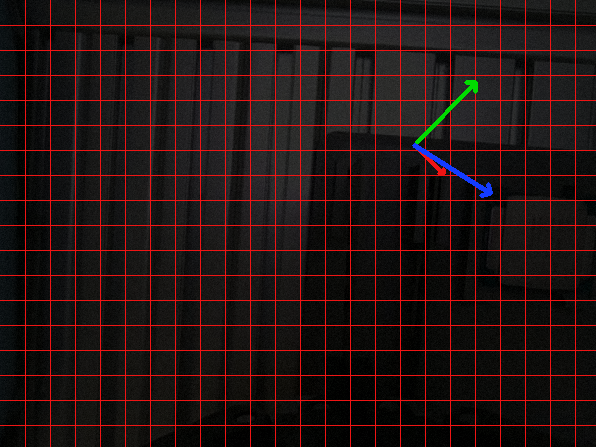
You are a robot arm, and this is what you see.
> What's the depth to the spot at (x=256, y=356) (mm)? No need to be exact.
roughly 239 millimetres
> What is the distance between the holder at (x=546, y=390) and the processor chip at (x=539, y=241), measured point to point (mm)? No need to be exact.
roughly 76 millimetres
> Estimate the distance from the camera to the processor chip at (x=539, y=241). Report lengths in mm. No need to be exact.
roughly 208 millimetres
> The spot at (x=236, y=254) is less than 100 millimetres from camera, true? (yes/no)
no
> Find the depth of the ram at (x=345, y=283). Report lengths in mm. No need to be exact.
roughly 225 millimetres
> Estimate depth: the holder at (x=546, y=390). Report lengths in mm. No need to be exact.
roughly 223 millimetres
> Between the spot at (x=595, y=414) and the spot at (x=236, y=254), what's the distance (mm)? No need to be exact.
roughly 195 millimetres
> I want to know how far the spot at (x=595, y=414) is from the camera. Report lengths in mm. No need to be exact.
roughly 222 millimetres
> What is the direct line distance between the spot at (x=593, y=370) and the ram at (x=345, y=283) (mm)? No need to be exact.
roughly 128 millimetres
